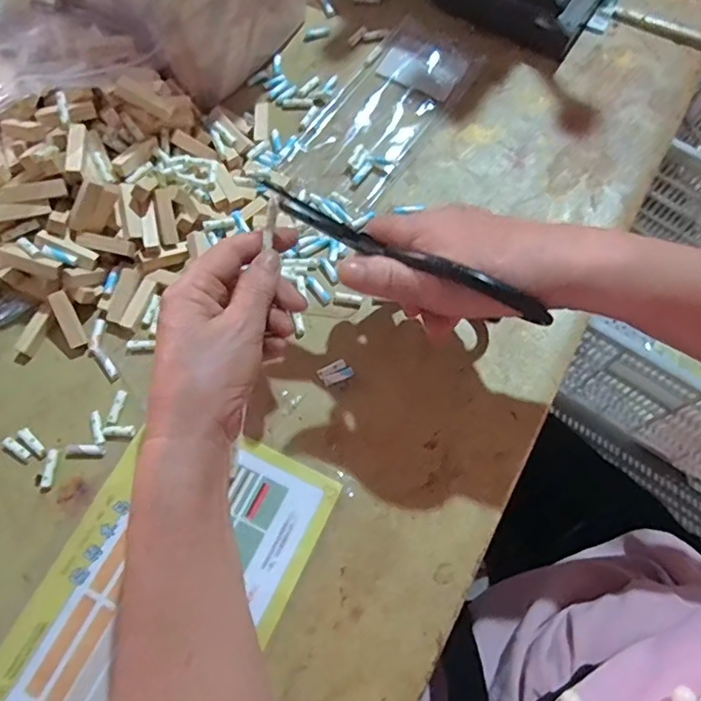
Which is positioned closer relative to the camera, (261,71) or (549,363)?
(549,363)

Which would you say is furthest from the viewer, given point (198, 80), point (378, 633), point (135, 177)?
point (198, 80)

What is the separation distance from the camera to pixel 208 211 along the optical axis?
1.375 feet

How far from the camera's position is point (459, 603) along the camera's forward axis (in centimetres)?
33.4

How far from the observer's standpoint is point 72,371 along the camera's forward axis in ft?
1.286

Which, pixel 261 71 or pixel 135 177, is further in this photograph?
pixel 261 71

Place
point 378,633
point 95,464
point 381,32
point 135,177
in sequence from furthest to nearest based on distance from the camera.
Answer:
point 381,32 → point 135,177 → point 95,464 → point 378,633

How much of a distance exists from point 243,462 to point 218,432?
9.0 centimetres

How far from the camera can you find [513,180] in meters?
0.449

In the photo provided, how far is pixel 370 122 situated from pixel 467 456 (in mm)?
289

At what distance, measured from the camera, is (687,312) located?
0.888 feet

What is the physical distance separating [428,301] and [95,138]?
0.284 m

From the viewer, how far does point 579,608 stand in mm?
370

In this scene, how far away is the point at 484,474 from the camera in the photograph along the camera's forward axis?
36.5 cm

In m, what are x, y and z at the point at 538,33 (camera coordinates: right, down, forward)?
(0.165, -0.279, 0.485)

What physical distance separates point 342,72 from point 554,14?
7.47 inches

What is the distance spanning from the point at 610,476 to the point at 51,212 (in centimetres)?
58.6

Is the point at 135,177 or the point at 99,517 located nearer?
the point at 99,517

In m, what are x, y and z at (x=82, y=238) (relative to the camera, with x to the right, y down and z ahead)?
(-0.191, -0.080, 0.393)

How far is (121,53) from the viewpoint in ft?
1.373

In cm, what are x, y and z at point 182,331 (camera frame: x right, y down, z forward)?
(-8.5, -1.0, 28.0)

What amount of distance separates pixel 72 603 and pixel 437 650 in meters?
0.223

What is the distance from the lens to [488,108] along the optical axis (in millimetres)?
473
